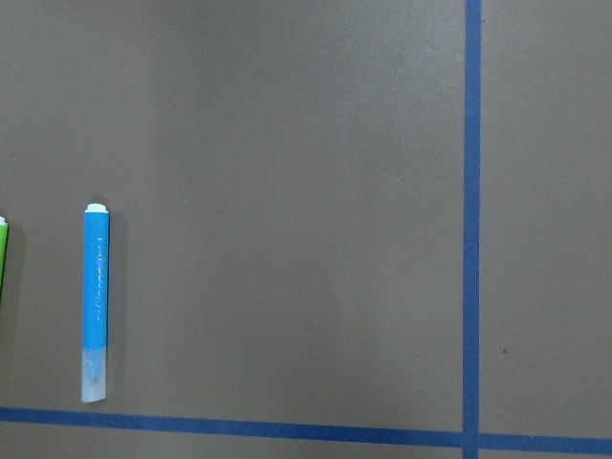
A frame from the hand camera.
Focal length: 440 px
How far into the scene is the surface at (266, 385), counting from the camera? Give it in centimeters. 29.7
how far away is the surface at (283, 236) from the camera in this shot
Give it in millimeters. 299
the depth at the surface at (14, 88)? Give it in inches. 12.8
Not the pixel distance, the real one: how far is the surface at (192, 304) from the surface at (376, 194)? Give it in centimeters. 14.6
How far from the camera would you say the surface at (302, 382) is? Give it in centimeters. 29.4
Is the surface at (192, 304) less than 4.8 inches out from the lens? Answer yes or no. no
